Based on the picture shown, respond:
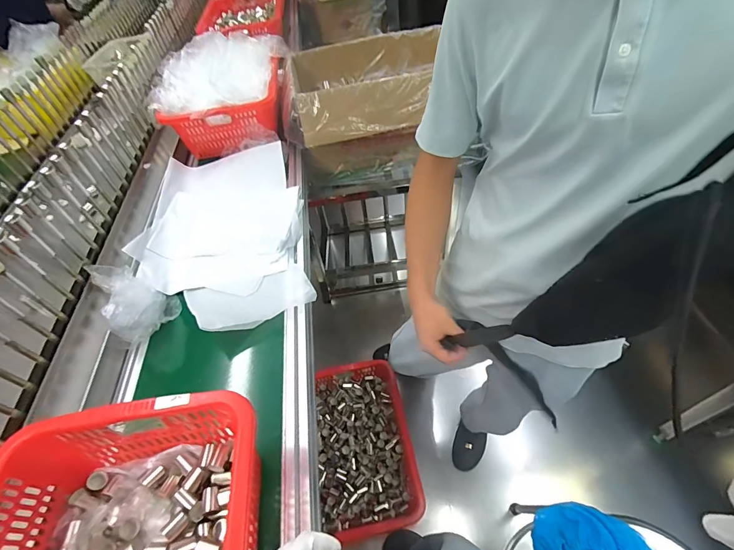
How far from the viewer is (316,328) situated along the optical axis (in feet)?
6.08

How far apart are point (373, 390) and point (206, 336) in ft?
2.39

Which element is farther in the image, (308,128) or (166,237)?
(308,128)

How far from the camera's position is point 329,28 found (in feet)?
6.60

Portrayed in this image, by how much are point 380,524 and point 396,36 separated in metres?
1.62

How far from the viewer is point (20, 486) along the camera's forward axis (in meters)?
0.52

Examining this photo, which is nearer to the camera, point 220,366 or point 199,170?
point 220,366

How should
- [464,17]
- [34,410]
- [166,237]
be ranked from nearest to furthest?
[464,17] → [34,410] → [166,237]

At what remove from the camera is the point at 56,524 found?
0.55 m

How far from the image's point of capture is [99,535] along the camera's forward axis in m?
0.57

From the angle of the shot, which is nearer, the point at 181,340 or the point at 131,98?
the point at 181,340

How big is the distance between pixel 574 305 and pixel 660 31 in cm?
32.4

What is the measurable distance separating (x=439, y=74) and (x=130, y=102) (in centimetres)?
103.3

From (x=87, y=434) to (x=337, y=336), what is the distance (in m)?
1.38

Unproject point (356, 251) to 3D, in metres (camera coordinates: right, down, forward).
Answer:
(-0.054, -0.123, 1.946)

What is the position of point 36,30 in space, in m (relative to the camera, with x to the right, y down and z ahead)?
(-1.243, -0.921, 1.394)

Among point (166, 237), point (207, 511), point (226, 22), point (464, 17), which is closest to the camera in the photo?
point (464, 17)

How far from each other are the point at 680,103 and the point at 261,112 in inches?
40.80

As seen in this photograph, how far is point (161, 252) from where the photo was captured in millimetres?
937

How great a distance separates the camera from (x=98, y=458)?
0.62m

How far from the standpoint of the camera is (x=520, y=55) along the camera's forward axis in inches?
17.45

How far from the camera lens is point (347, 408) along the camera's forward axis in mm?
1321

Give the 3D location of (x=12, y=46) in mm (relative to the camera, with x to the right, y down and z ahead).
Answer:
(-1294, -836, 1354)
